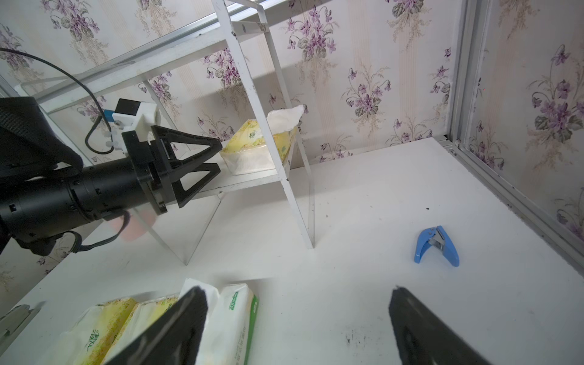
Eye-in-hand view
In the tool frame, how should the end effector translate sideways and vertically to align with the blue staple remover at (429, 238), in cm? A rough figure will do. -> right 20 centimeters, then down 12 centimeters
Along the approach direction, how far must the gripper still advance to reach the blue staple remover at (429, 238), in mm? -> approx. 180 millimeters
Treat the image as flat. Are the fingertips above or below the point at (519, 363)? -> above
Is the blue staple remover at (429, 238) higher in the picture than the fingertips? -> yes
